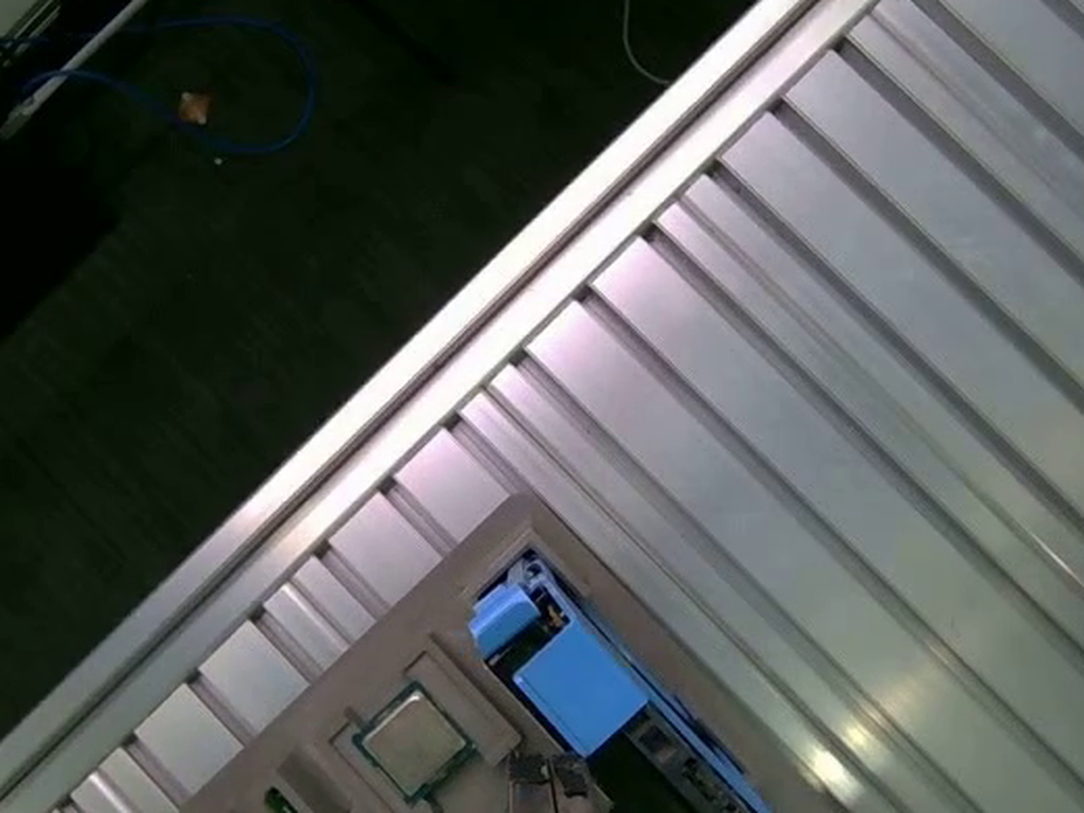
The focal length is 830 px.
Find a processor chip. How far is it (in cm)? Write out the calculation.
Position in the image: (410, 741)
Endpoints: (383, 710), (444, 775)
Apparent size = √((444 − 383)² + (775 − 710)²) = 89 px
Actual size ≈ 3.6 cm
Distance from the camera = focal length × actual size ÷ apparent size = 830 × 3.6 ÷ 89 = 33.6 cm
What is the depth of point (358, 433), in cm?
35.8
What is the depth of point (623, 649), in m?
0.338
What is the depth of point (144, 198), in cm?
119.0
